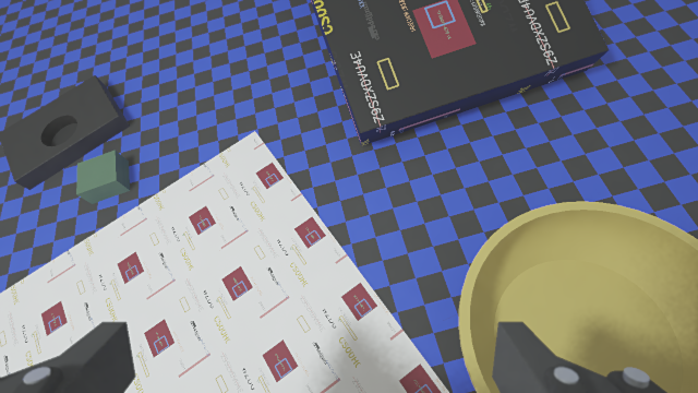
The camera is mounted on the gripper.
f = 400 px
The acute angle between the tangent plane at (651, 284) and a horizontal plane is 39°.
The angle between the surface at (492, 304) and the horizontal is 38°.
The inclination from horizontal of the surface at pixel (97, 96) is 0°.
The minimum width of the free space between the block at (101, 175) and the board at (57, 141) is 2.1 centimeters.
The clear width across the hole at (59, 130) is 2.8 centimeters.
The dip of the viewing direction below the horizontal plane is 61°.
